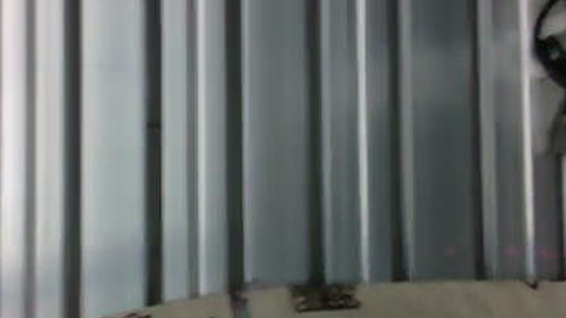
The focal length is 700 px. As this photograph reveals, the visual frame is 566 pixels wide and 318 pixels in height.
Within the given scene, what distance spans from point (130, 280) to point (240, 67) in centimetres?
11.8

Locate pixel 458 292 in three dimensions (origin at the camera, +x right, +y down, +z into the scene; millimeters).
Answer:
(83, 64, 348)

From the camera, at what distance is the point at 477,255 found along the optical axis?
1.163 ft

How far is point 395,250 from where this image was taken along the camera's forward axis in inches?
13.80

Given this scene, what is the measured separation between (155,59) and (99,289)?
116 millimetres

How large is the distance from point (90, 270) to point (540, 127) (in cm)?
23.3

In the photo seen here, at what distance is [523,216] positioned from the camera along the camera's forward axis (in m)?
0.359

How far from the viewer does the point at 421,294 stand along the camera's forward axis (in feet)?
1.135

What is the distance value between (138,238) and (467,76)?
0.182 m

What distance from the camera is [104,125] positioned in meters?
0.337

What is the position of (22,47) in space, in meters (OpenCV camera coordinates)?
(-0.129, -0.055, 0.334)

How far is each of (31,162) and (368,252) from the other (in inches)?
6.73

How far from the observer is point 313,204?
348 mm

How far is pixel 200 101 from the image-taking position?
0.344 metres

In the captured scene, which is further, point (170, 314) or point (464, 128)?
point (464, 128)

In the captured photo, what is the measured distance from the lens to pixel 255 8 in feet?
1.146

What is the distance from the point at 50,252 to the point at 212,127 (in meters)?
0.100

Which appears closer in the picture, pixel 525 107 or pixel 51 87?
pixel 51 87

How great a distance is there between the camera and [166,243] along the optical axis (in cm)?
33.8

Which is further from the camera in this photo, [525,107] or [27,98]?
[525,107]

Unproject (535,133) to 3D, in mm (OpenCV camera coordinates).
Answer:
(124, -13, 363)
